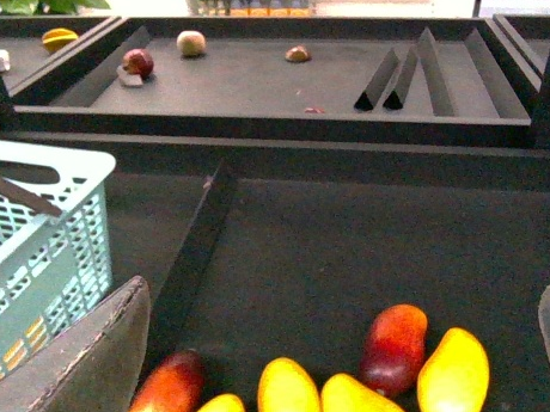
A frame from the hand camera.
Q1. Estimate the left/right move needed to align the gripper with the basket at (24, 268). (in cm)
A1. 27.1 centimeters to the left.

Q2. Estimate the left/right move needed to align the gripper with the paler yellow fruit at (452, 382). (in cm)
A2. 13.8 centimeters to the right.

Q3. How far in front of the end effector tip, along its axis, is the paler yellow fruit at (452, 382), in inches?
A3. ~9.4 inches.

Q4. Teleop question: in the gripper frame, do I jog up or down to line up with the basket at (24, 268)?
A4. Down.

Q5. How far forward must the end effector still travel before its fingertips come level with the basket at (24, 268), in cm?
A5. ~27.0 centimeters.

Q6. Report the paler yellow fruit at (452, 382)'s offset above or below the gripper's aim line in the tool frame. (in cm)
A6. 33.3 centimeters down.

